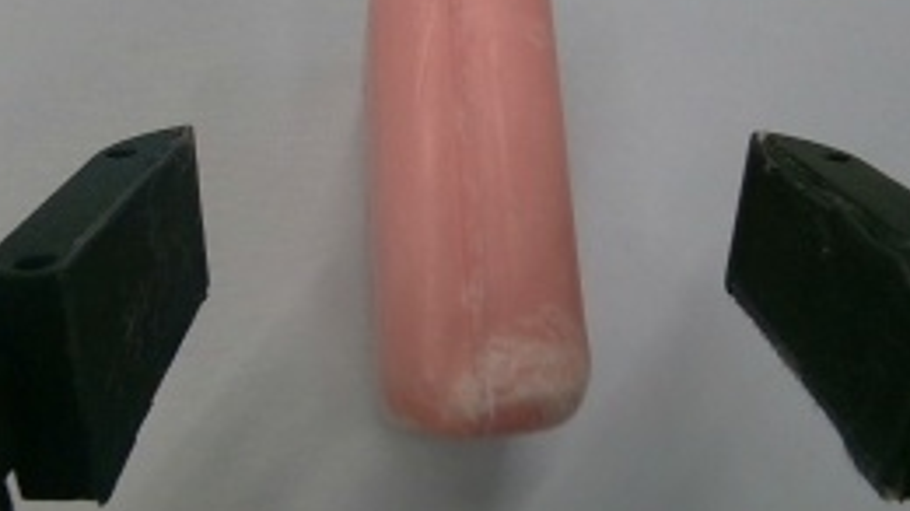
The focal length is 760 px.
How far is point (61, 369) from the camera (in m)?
0.073
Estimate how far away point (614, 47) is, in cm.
17.6
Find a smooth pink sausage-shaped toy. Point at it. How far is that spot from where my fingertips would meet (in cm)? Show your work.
Where the fingertips would meet: pixel (453, 163), depth ≈ 10.8 cm
Smooth pink sausage-shaped toy: pixel (484, 351), depth ≈ 10.2 cm
Forward = object depth − fingertip depth = 10.2 − 10.8 = -0.6 cm
Right of the fingertips ≈ 0.4 cm
Down from the fingertips ≈ 2.5 cm
Total distance = √(forward² + right² + down²) = √((-0.6)² + 0.4² + 2.5²) = 2.6 cm
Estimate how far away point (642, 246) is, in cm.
16.5
